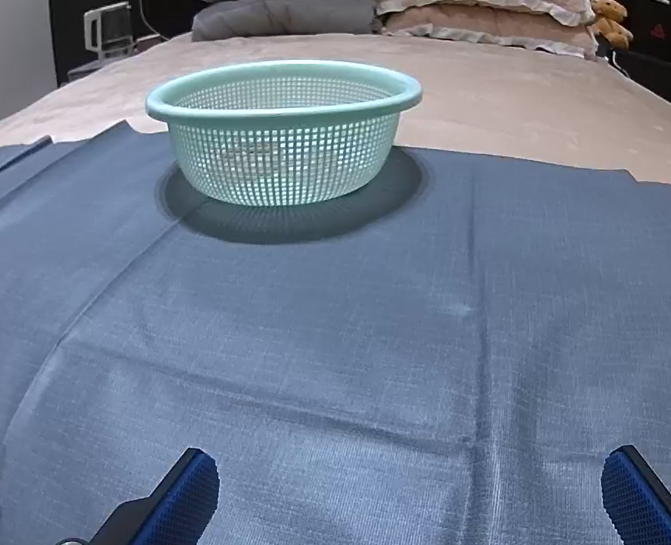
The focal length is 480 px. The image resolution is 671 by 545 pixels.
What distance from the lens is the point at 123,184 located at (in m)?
0.38

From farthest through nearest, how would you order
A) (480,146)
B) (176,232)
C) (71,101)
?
(71,101), (480,146), (176,232)

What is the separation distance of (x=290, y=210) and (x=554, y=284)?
0.591ft

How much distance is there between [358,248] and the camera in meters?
0.29

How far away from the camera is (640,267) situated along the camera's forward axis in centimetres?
25.9

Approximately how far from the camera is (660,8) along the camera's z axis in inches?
53.38

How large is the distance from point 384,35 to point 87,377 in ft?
4.62

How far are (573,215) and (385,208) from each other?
13.7 centimetres

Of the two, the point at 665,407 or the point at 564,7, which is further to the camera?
the point at 564,7

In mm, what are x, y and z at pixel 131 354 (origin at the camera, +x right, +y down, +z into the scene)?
(-99, 37, 214)

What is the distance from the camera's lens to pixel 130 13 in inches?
63.49

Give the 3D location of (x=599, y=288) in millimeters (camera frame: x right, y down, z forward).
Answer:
(149, 7, 243)

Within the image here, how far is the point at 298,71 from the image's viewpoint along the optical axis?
0.43 m

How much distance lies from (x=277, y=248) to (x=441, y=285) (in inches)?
3.98

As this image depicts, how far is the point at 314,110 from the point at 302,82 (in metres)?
0.19

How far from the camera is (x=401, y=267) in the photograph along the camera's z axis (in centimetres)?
26.8

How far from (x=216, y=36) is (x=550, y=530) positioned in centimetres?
155.7

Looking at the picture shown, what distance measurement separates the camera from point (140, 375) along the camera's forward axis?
0.20 meters

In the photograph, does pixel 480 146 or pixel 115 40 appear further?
pixel 115 40

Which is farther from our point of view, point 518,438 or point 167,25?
point 167,25

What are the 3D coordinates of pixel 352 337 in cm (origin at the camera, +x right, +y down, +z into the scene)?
(0.8, 3.0, 22.0)

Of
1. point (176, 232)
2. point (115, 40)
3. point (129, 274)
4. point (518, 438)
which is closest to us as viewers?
point (518, 438)

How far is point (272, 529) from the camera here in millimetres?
147
